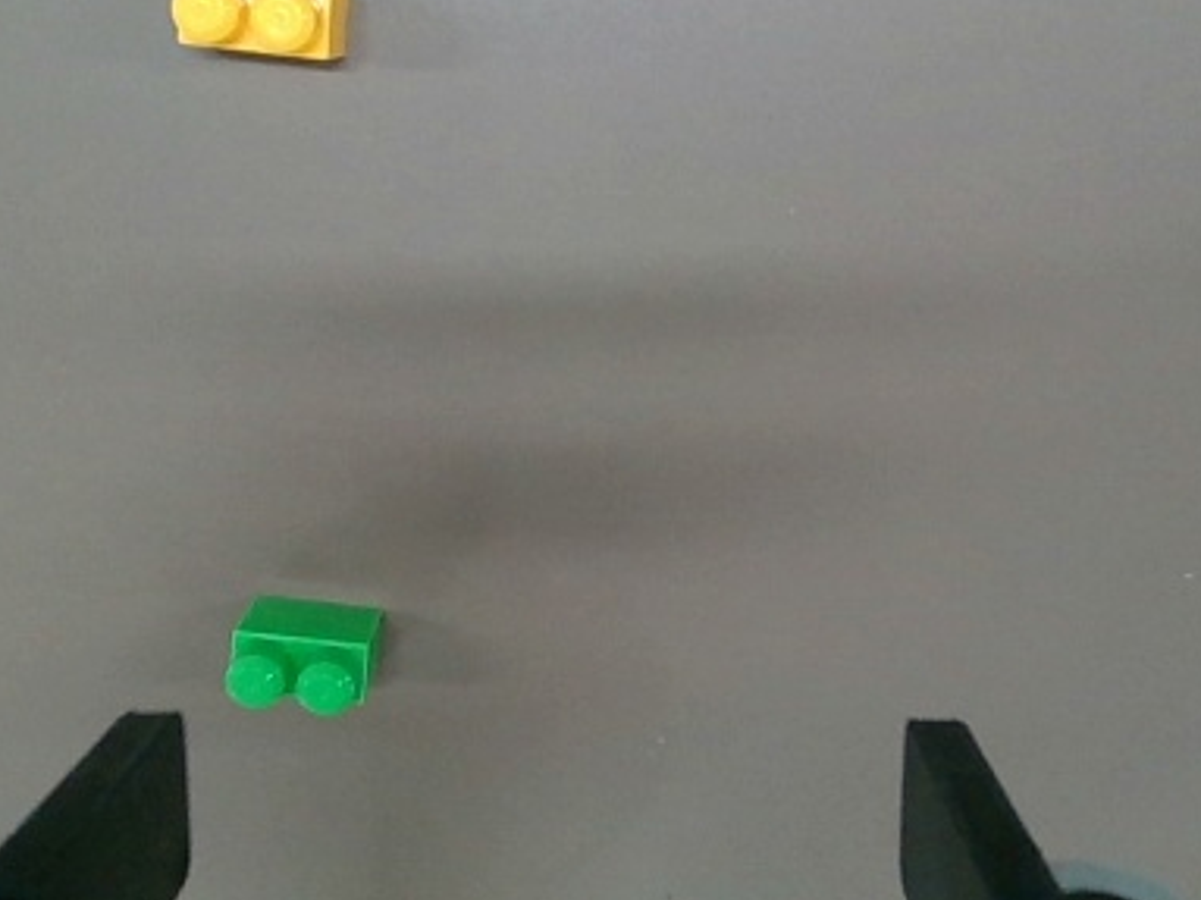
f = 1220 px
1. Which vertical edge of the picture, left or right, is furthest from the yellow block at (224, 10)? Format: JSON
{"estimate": "right"}
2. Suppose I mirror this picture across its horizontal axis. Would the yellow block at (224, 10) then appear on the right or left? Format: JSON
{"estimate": "left"}
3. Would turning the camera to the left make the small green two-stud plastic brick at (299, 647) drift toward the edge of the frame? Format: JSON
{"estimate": "no"}
